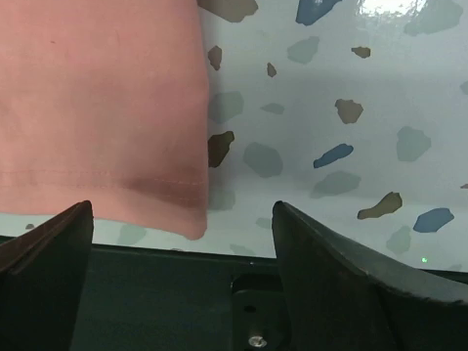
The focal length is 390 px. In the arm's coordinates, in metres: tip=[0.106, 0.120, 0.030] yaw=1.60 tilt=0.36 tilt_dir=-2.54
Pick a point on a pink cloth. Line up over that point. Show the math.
Pink cloth: at (37, 84)
Going straight down, the gripper lands at: (187, 192)
Offset right in the image ~ -0.063 m
Offset up in the image ~ 0.039 m
Image right, in the arm's axes = (cos(yaw), sin(yaw)) = (cos(1.60), sin(1.60)) = (-0.029, 1.000)
Image up, in the arm's axes = (-sin(yaw), cos(yaw)) = (-1.000, -0.029)
Move = offset right * image right + offset up * image up = -0.063 * (-0.029, 1.000) + 0.039 * (-1.000, -0.029) = (-0.037, -0.064) m
Target = tip + move = (0.106, 0.120) + (-0.037, -0.064) = (0.069, 0.056) m
Length of the move = sqrt((-0.037)**2 + (-0.064)**2) = 0.074 m
Lined up already (within 0.02 m)? 0.074 >= 0.02, so no
